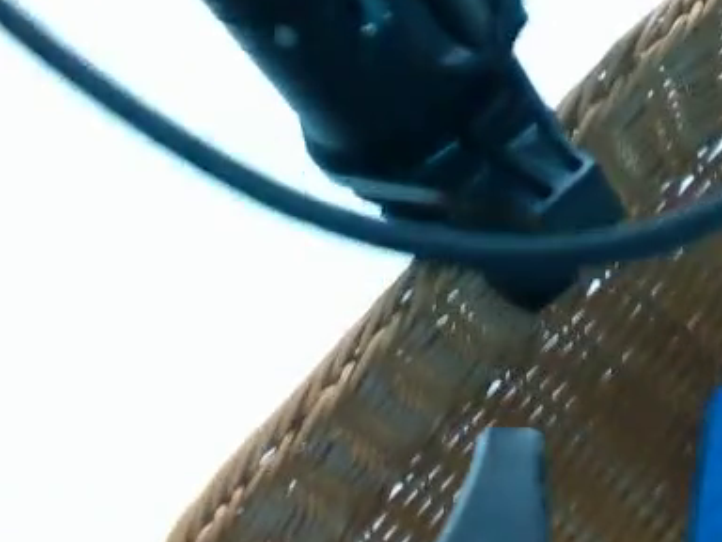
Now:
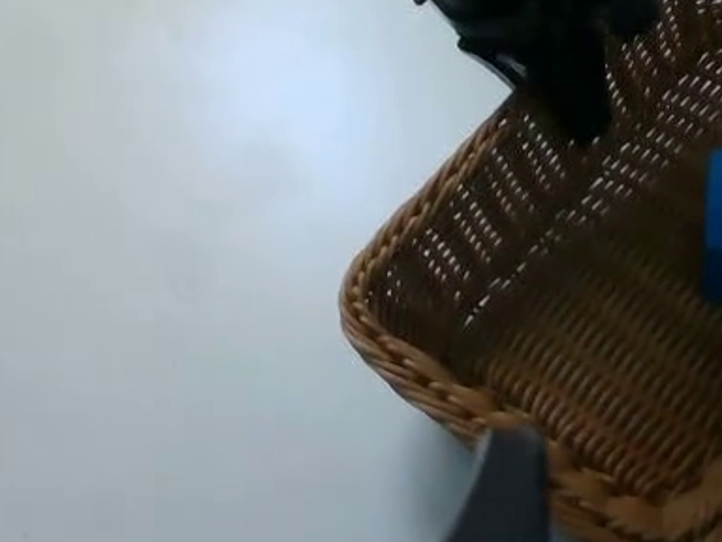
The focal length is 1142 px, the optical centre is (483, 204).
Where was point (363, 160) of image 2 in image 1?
hidden
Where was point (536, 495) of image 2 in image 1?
on the gripper
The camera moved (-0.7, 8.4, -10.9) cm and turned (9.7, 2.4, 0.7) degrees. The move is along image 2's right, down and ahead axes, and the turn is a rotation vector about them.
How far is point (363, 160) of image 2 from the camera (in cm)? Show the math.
In image 1: hidden, so can't triangulate
Depth by eye ≈ 62.7 cm
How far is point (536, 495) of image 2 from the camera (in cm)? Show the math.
In image 1: it moves with the camera, so can't triangulate
Depth by eye ≈ 10.1 cm
